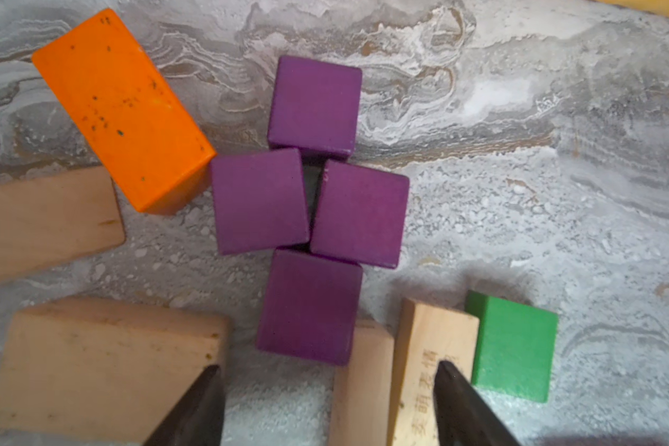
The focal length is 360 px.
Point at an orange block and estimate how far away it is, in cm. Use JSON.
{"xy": [123, 107], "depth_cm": 11.3}
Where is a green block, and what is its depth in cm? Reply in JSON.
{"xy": [513, 346], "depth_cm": 13.0}
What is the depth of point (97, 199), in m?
0.132
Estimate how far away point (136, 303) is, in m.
0.129
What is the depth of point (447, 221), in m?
0.149
